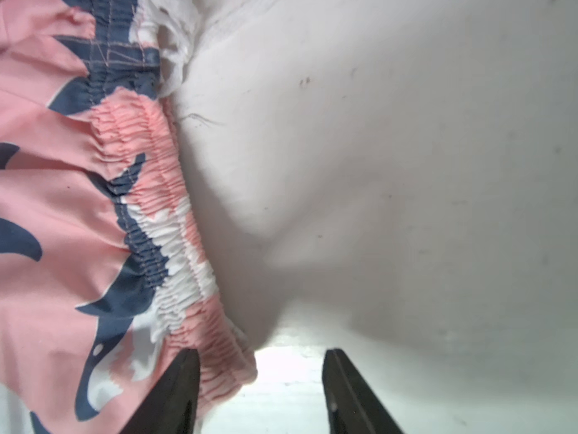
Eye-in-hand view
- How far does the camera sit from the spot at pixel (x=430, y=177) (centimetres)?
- 10.1 centimeters
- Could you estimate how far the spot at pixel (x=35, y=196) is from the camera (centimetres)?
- 9.7 centimeters
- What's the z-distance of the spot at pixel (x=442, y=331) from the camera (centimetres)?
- 10.6 centimeters
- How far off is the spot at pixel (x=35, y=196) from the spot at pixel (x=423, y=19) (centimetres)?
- 15.1 centimeters
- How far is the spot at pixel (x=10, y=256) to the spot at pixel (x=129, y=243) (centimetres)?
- 4.8 centimeters
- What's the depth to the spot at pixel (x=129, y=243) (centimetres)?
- 10.2 centimeters
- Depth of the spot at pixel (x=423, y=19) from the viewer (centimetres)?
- 9.5 centimeters
